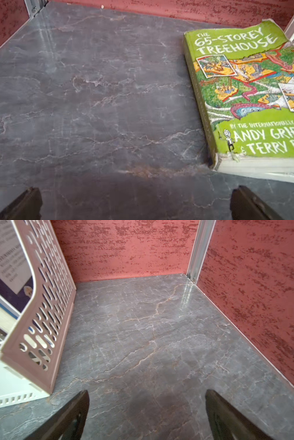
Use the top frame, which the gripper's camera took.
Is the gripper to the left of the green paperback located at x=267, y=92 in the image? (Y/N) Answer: Y
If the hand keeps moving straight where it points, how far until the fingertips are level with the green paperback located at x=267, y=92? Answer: Close to 125 mm.
